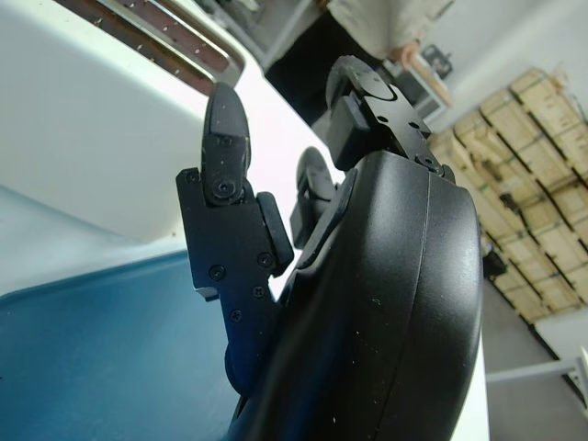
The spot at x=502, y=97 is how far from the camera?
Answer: About 2227 mm
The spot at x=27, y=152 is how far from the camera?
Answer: About 176 mm
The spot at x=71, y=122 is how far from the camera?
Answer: About 159 mm
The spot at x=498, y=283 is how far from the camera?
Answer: About 2923 mm
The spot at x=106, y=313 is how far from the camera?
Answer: About 206 mm
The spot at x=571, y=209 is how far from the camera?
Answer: About 2258 mm
